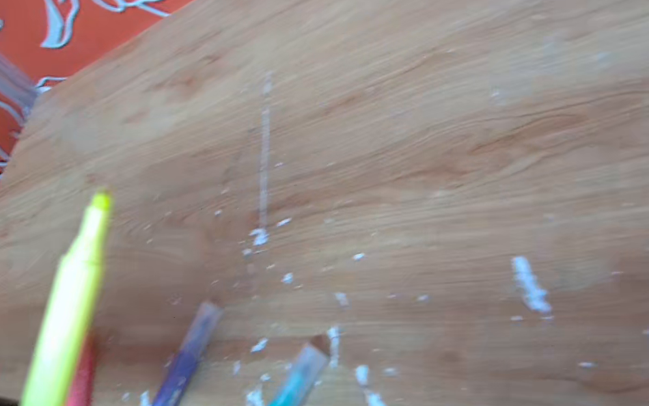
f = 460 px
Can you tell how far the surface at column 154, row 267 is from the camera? 37.6 cm.
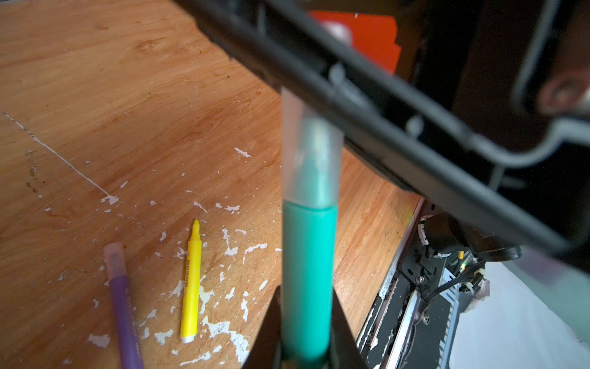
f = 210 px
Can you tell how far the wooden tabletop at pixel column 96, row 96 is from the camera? 30.5 cm.
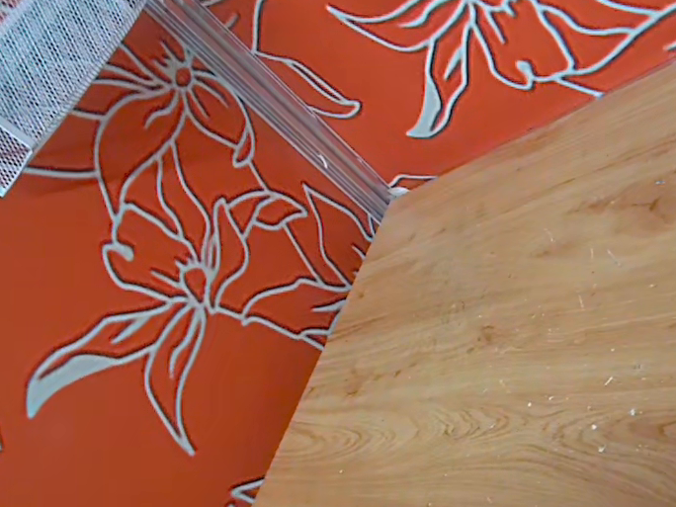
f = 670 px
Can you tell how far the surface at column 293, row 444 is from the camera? 71.1 cm.
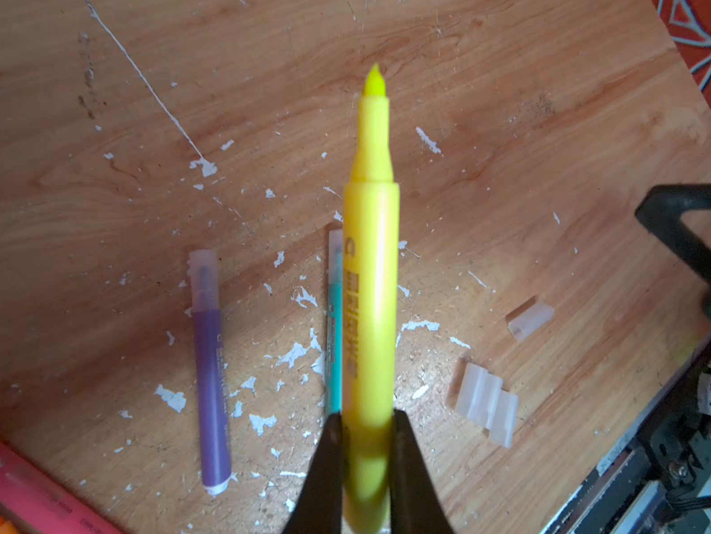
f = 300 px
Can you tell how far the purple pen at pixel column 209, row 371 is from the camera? 18.4 cm.
